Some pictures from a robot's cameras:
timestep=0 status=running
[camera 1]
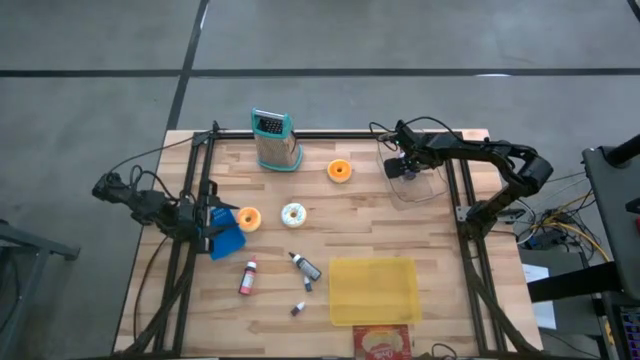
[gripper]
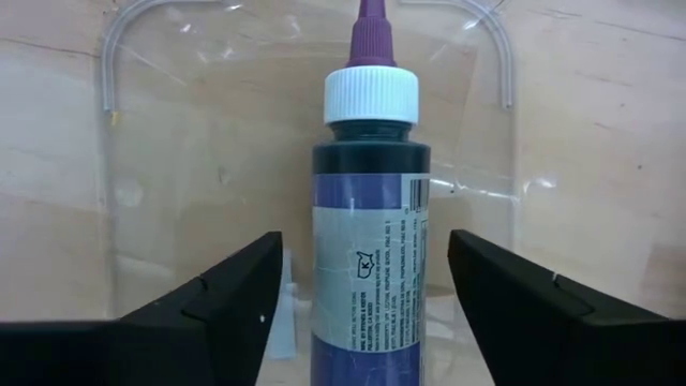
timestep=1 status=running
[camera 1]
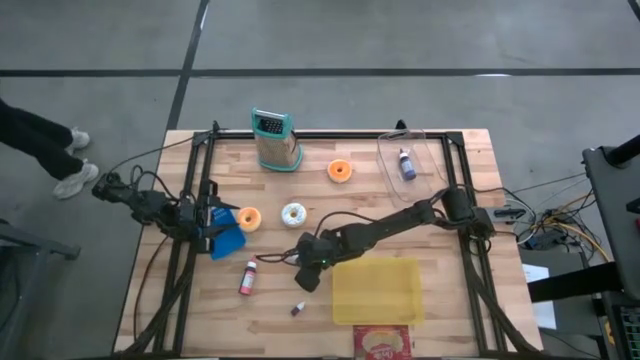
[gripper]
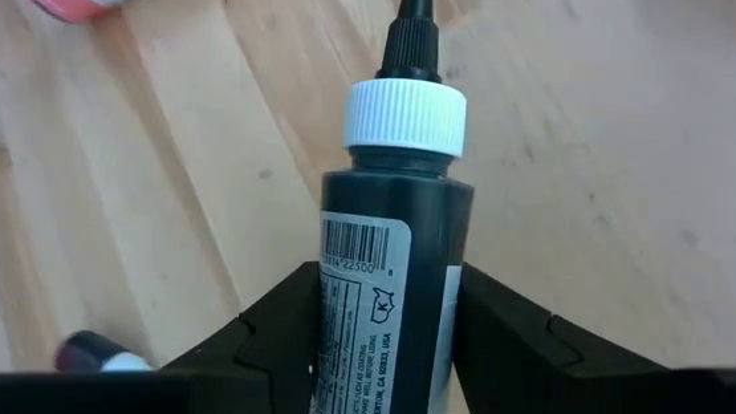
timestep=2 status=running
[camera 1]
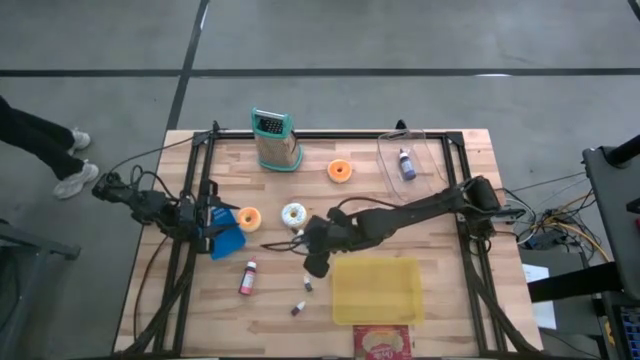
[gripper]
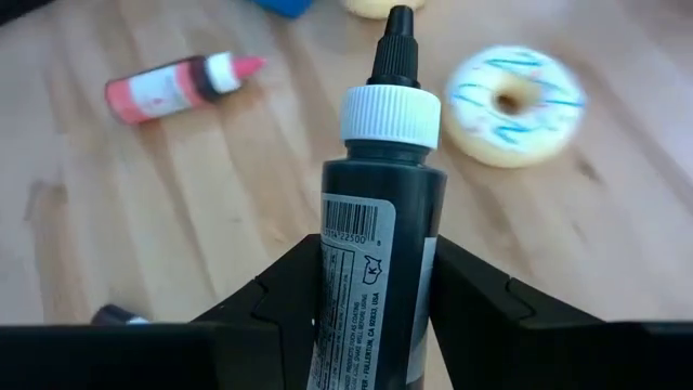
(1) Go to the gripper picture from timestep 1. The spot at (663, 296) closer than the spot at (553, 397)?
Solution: nope
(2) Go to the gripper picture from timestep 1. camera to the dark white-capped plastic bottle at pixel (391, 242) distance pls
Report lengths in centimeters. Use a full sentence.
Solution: Along the camera's viewing axis, the dark white-capped plastic bottle at pixel (391, 242) is 8.3 cm out.
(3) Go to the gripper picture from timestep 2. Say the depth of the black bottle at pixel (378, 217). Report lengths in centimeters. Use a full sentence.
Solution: The depth of the black bottle at pixel (378, 217) is 8.3 cm.
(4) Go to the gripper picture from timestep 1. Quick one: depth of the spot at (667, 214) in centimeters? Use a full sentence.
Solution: The scene depth at the spot at (667, 214) is 12.3 cm.
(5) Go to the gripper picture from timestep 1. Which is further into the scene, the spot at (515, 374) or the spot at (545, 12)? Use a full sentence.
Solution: Measured from the camera, the farther of the spot at (515, 374) and the spot at (545, 12) is the spot at (545, 12).
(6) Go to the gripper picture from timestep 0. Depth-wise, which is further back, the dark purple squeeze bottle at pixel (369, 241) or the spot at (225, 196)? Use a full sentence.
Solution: Out of the dark purple squeeze bottle at pixel (369, 241) and the spot at (225, 196), the one further from the camera is the spot at (225, 196).
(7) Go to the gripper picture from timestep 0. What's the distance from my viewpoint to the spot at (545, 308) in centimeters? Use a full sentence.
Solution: The scene depth at the spot at (545, 308) is 6.5 cm.
